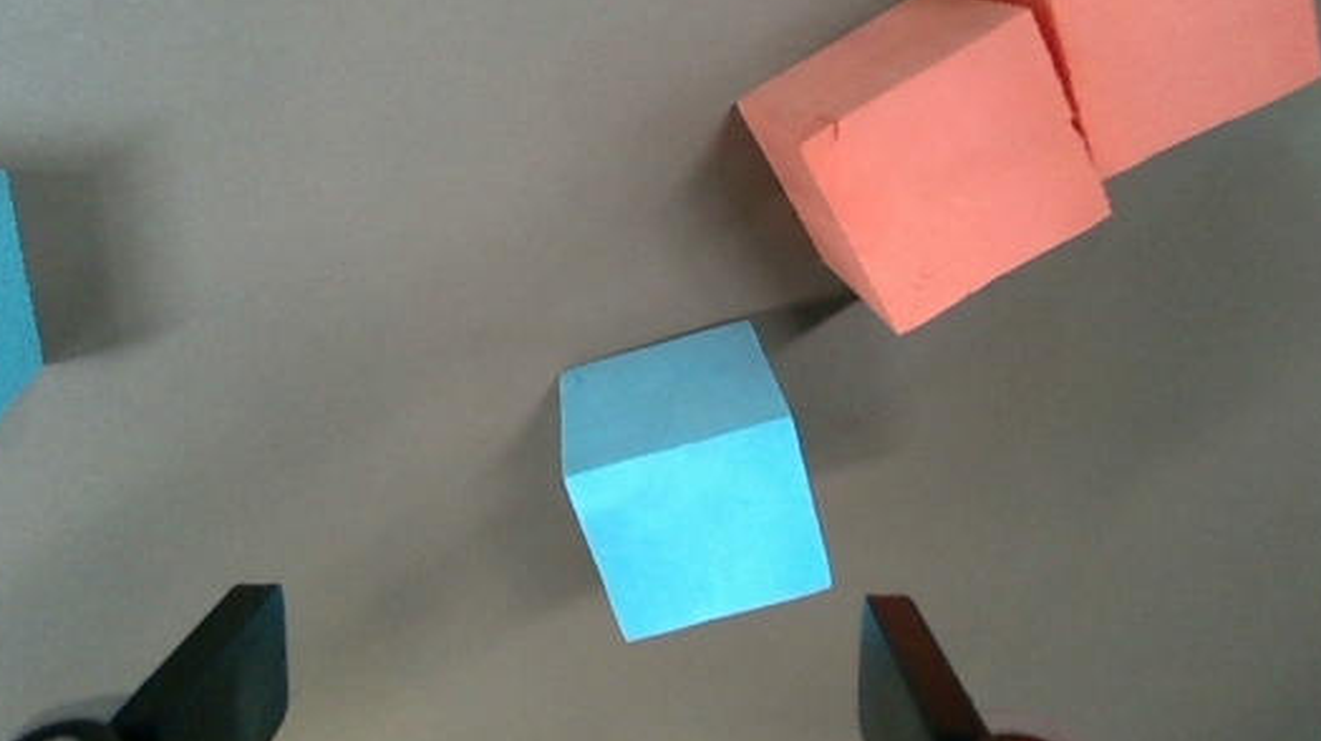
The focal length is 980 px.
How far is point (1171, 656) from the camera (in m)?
0.392
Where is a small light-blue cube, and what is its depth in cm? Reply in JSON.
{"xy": [692, 477], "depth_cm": 25.2}
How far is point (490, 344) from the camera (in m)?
0.295
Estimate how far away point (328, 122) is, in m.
0.263
